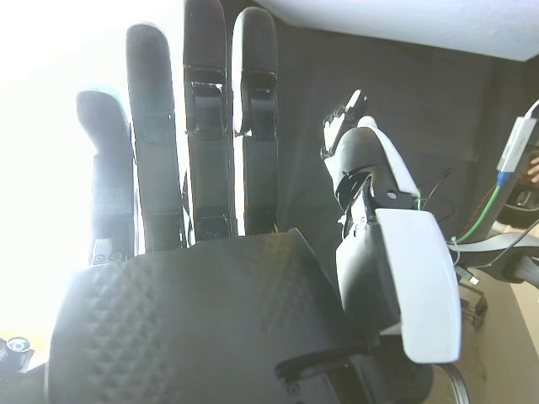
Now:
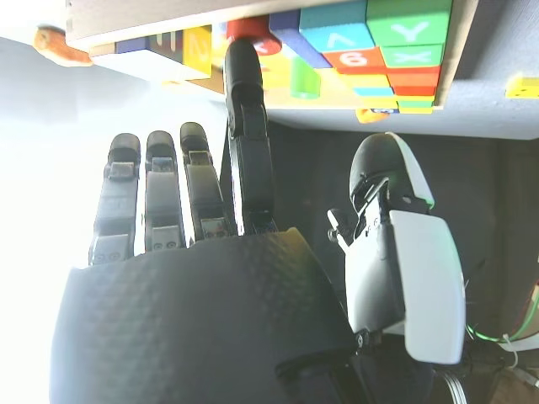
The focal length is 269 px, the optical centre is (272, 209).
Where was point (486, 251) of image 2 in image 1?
[457, 178]
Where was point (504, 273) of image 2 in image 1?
[469, 201]
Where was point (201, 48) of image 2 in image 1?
out of view
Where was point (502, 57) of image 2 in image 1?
out of view
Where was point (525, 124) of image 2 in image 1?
[522, 36]
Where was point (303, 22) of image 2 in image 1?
out of view
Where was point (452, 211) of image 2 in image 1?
[435, 135]
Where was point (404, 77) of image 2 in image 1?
out of view
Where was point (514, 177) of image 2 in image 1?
[501, 108]
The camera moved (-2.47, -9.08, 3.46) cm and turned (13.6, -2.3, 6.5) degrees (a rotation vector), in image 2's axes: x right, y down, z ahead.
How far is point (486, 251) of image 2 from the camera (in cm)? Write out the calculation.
Match in image 1: (457, 178)
Lens distortion: too large to triangulate
Depth by eye ≈ 71.9 cm
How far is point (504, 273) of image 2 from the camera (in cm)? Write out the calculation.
Match in image 1: (469, 201)
Lens distortion: too large to triangulate
Depth by eye ≈ 73.3 cm
